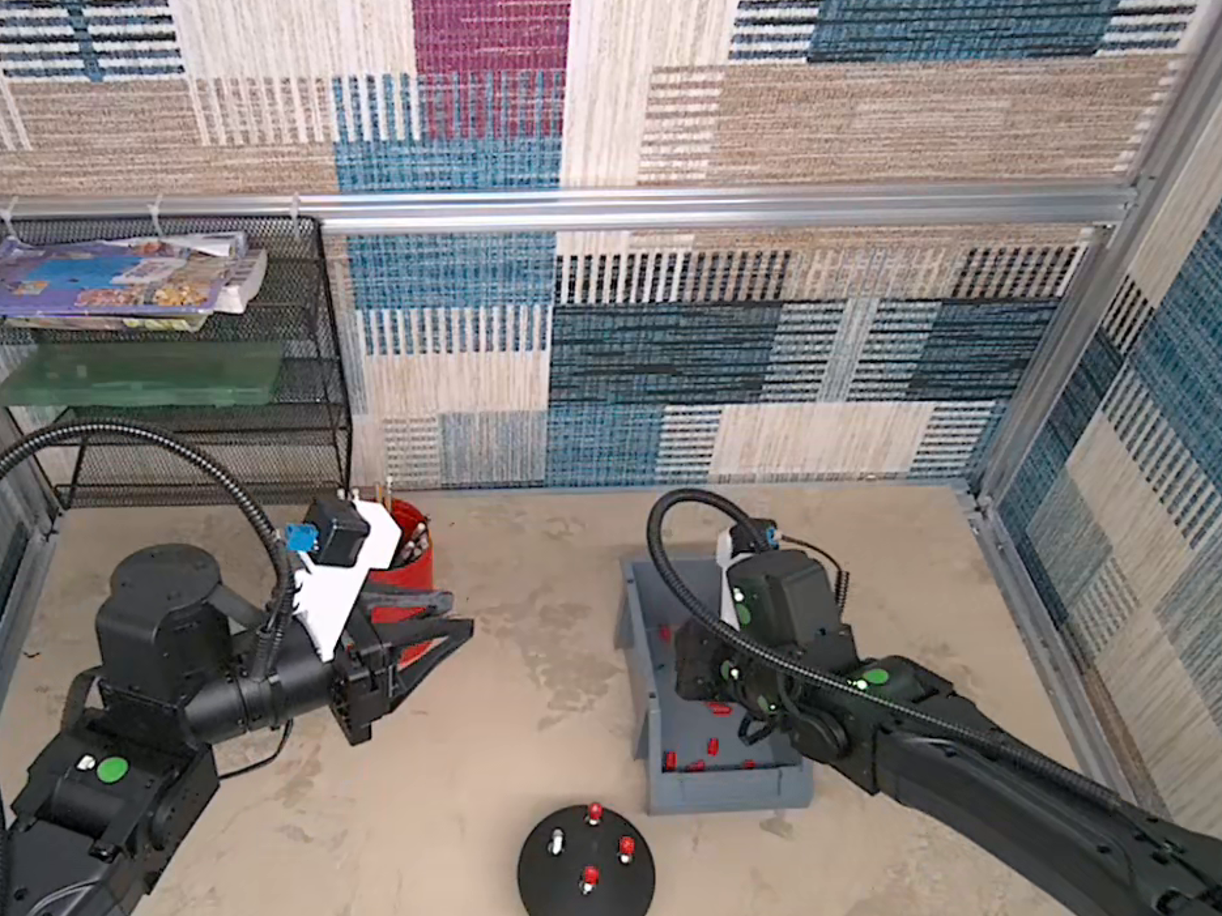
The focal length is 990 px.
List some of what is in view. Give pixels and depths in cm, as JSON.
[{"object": "black wire shelf rack", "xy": [226, 413], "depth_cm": 117.7}, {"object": "colourful book on shelf", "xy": [157, 281], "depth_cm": 83.6}, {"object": "black dome screw fixture", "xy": [588, 873], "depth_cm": 79.1}]
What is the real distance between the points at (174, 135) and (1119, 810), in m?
0.898
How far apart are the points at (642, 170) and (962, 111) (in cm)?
29.2
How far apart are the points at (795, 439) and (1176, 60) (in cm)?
50.2
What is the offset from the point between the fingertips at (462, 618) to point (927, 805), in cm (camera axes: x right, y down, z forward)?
27.5, 10.8, -7.3
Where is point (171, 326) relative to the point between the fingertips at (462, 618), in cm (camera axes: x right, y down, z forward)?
-23.8, -23.3, 14.6
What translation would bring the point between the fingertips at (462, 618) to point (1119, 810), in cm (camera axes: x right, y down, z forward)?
33.7, 9.4, -15.2
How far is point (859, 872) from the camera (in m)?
0.922
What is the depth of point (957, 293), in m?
1.065
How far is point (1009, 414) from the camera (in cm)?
118.7
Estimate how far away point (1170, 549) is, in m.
0.957
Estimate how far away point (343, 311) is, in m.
1.063
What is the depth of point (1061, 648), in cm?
113.4
